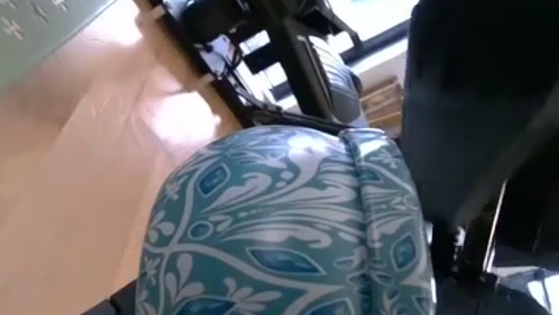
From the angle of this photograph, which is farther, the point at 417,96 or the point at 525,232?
the point at 525,232

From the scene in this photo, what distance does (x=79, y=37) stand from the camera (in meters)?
0.374

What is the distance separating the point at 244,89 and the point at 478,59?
531 mm

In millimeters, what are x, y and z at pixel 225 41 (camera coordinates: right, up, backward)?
(-80, 167, -621)

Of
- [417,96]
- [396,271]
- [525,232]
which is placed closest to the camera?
[396,271]

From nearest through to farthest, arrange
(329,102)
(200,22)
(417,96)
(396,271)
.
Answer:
(396,271)
(417,96)
(200,22)
(329,102)

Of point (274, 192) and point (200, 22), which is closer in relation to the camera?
point (274, 192)

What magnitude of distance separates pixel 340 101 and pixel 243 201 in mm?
1015

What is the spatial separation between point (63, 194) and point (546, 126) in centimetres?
28.3

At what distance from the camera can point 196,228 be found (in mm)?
62

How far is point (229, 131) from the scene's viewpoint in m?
0.604

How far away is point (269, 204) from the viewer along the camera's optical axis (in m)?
0.061

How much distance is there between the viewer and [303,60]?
0.950m

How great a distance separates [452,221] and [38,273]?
0.245 m

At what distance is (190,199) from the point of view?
6.6cm

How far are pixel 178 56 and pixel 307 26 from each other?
60.2 centimetres

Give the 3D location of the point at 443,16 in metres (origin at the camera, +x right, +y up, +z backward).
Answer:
(0.050, 0.043, -0.140)

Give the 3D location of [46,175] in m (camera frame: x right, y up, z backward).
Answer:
(-0.164, -0.012, -0.281)

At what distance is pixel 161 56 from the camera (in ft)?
1.651

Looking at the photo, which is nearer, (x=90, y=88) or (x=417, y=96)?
(x=417, y=96)

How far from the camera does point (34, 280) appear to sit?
0.788 ft

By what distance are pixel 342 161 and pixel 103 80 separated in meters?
0.367

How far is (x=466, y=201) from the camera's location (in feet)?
0.322
